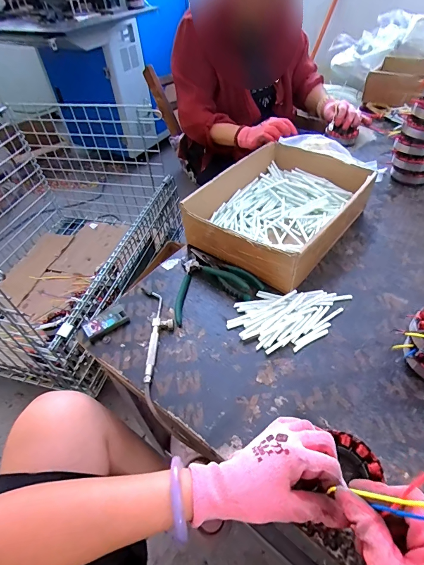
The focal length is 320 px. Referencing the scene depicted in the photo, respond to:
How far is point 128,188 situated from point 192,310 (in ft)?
3.192

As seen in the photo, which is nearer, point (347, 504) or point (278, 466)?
point (347, 504)

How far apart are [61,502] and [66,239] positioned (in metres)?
1.301

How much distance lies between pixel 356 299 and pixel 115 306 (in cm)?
39.0

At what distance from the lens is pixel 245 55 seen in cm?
91.5

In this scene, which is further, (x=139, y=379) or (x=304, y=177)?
(x=304, y=177)

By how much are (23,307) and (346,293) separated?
1.114m

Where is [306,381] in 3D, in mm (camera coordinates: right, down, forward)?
(125, 132, 432)

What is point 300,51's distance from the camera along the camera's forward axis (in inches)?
39.15

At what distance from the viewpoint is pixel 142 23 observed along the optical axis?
1585 mm

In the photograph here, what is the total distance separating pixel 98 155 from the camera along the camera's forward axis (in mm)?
1240

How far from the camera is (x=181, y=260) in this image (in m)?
0.591

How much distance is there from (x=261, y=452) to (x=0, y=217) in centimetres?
138.7

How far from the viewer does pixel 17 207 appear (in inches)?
52.99

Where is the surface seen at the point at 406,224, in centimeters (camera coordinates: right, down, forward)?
(38.8, -11.7, 64.9)

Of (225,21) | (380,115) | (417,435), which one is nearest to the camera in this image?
(417,435)

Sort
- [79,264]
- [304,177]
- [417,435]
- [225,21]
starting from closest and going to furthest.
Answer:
[417,435] < [304,177] < [225,21] < [79,264]

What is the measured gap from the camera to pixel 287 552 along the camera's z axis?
624 millimetres

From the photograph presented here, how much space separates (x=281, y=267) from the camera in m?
0.498

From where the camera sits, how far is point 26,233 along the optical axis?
140.5 cm

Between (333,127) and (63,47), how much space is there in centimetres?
113.0

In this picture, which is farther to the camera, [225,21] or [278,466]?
[225,21]

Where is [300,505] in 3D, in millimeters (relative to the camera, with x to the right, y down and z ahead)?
(79, 200, 291)
